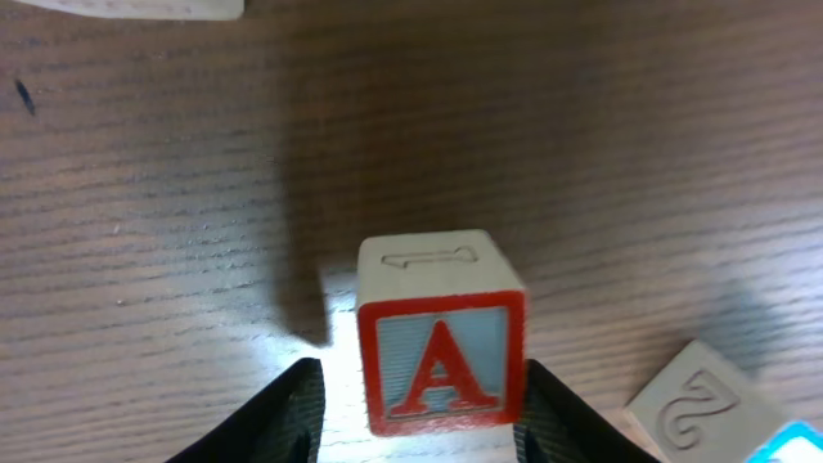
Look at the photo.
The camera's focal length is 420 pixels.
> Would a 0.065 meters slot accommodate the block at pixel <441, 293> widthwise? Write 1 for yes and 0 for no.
1
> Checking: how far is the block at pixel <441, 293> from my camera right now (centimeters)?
7.3 centimeters, roughly.
